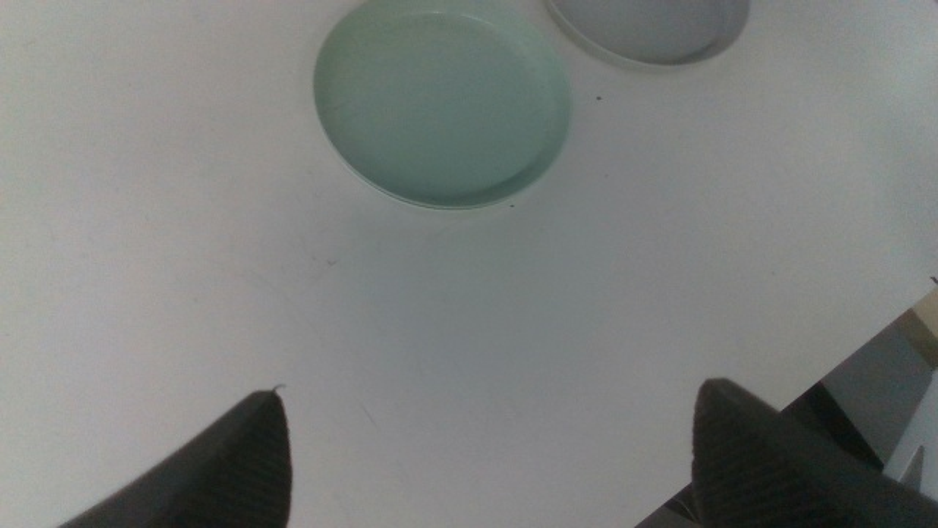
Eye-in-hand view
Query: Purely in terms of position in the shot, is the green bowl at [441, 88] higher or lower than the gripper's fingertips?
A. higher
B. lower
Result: A.
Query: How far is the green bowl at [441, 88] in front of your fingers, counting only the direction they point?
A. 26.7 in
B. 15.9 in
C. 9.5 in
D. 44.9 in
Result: B.
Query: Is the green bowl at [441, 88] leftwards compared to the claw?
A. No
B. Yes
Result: B.
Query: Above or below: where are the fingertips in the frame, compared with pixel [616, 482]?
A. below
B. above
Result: B.
